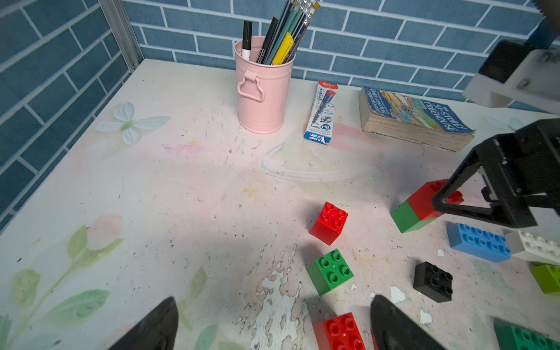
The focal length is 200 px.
1. In an unaltered print of this photo, which half, left or right, should you tell a friend to check for the book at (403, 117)?
right
2. Suppose a leash fixed at the camera lets a toy go as far as the book at most. Could the toy get to the small green brick at (329, 271)?
yes
3. If an object sitting exactly at the photo's centre swapped places with the book, which way would that object move, right or left?
right
4. Turn the image upside down: which of the book or the small green brick at (329, 271) would now appear lower?
the book
